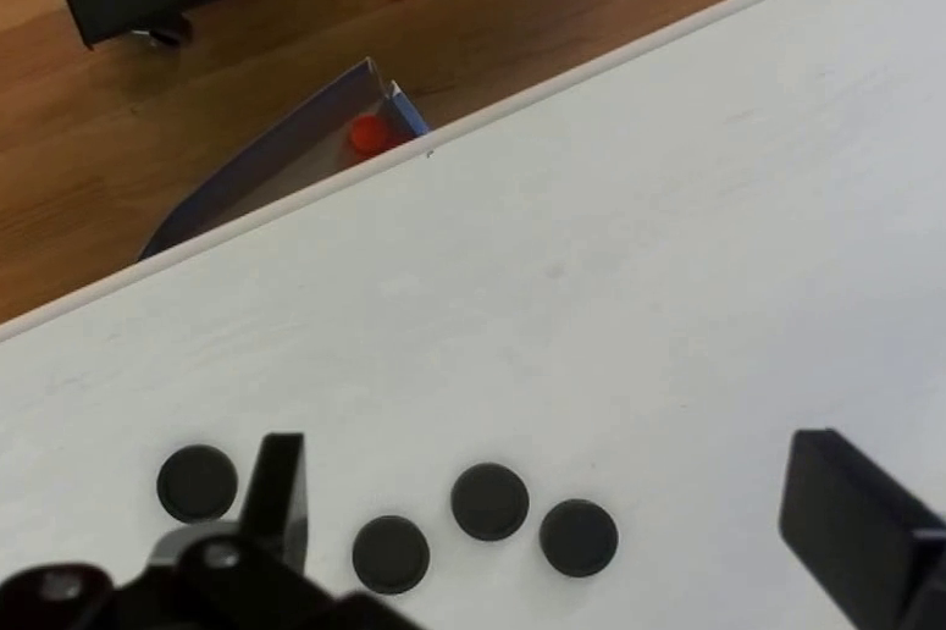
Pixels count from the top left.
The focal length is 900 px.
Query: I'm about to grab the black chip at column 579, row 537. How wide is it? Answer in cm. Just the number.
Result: 3.2
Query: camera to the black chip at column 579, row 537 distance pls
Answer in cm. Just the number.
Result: 36.2
